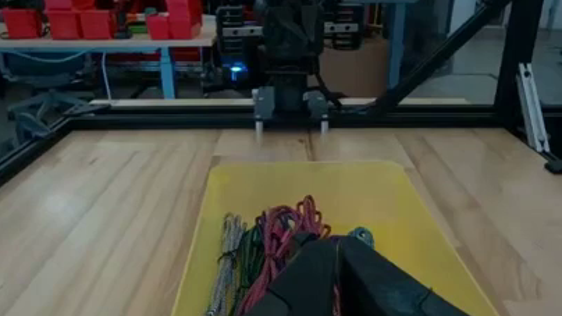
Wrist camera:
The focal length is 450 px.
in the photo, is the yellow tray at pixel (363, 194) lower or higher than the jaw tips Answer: higher
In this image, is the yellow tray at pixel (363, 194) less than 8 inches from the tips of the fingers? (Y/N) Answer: N
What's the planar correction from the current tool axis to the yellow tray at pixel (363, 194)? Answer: right 2.1 inches / down 4.4 inches
